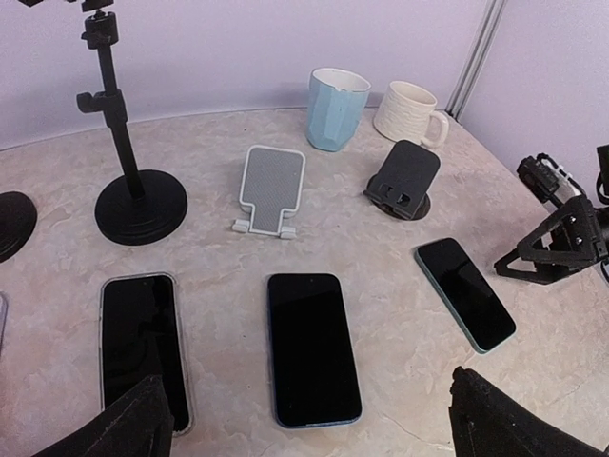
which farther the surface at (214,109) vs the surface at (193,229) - the surface at (214,109)
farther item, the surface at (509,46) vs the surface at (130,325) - the surface at (509,46)
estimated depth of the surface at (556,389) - 27.9 cm
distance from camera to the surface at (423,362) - 29.2 cm
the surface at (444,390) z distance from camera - 27.3 cm
